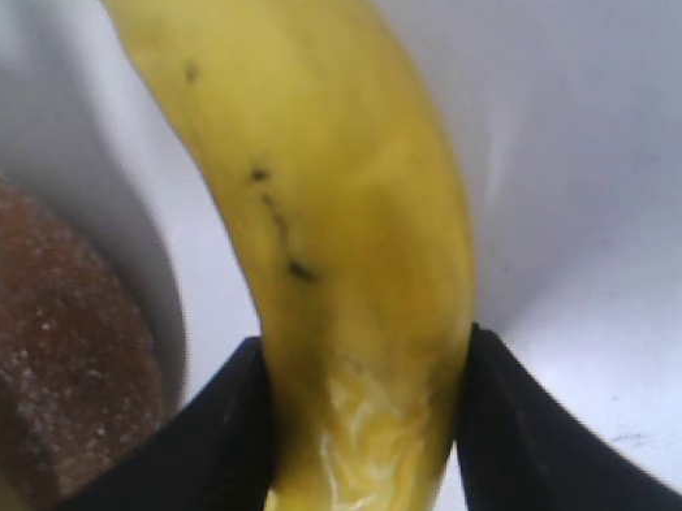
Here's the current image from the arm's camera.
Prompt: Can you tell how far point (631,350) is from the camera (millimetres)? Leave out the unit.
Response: 121

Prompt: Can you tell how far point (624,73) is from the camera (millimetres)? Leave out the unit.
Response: 101

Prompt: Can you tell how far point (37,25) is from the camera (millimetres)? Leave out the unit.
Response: 131

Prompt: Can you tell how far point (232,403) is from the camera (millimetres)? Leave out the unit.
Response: 92

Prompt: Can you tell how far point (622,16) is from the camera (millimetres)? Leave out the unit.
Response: 98

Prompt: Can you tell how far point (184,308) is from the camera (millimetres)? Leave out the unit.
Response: 152

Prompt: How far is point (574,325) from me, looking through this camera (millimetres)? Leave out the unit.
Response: 123

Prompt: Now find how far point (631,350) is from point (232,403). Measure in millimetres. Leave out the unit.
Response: 77

